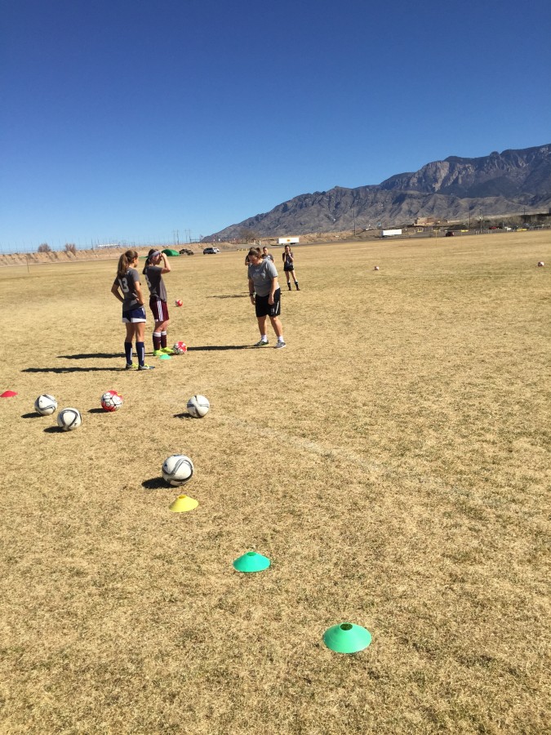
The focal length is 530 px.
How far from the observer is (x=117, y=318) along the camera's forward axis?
18.6m

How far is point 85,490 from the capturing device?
540 centimetres

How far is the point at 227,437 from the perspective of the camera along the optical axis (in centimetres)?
671

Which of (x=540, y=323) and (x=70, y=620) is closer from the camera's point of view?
(x=70, y=620)

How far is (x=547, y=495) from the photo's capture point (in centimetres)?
481

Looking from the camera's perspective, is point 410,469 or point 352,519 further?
point 410,469

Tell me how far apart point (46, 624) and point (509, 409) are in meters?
6.07

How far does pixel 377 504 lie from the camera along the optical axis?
4.79 metres

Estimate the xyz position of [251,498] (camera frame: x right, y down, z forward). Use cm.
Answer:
(-23, 125, 502)

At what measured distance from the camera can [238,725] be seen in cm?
267

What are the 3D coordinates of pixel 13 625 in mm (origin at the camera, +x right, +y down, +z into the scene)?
(-1734, 1704, 3482)

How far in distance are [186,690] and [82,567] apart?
1.56 meters

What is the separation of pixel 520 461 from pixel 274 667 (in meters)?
3.70

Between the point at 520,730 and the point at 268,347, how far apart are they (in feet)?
33.2

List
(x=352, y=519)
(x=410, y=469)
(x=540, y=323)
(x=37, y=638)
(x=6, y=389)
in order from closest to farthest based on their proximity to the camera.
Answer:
(x=37, y=638)
(x=352, y=519)
(x=410, y=469)
(x=6, y=389)
(x=540, y=323)

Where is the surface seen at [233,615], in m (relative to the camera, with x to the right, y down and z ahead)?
(-0.27, 1.63, 3.47)

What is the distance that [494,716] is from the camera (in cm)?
265

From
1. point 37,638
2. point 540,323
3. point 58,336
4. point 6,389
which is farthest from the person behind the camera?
point 58,336

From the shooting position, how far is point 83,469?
594 cm

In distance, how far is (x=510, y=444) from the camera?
19.7 ft

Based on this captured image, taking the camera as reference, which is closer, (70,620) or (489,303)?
(70,620)

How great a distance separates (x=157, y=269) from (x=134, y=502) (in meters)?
6.90

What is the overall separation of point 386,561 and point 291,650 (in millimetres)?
1123
